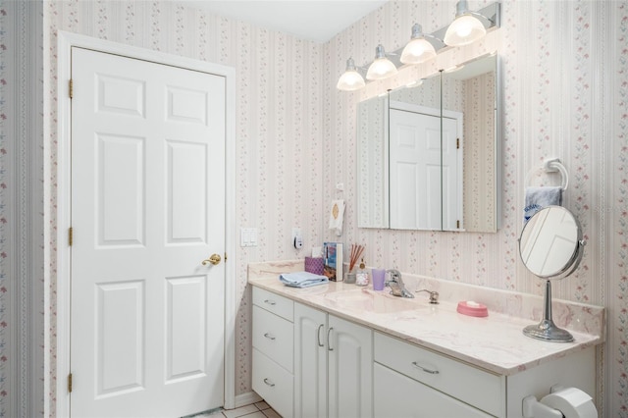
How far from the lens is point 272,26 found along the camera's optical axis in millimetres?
2686

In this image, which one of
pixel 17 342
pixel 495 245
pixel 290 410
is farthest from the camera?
pixel 290 410

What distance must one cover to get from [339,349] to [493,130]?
48.3 inches

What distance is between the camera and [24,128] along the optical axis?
3.43ft

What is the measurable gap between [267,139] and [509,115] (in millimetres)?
1566

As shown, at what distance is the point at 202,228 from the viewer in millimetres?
2467

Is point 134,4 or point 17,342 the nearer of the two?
point 17,342

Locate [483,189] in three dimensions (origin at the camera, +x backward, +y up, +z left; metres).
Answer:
(-1.80, 0.09, -0.79)

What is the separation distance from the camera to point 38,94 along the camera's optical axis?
1073 mm

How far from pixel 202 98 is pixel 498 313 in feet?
6.80

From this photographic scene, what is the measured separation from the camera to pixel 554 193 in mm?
1462

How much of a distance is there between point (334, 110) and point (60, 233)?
1895mm

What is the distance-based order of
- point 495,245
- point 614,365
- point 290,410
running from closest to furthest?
point 614,365
point 495,245
point 290,410

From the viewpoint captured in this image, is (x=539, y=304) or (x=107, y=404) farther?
(x=107, y=404)

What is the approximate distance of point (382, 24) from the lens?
242 cm

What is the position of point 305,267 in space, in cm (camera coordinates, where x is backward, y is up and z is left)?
(-275, -41, 6)

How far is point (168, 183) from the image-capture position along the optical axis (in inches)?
93.0

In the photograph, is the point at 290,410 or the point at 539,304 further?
the point at 290,410

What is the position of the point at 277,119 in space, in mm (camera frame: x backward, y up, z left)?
(-2764, 641, 263)

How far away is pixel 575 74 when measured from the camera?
1.49 m

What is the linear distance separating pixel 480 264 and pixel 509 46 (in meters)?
1.00

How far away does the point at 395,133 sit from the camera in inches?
91.2

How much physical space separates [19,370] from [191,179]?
153cm
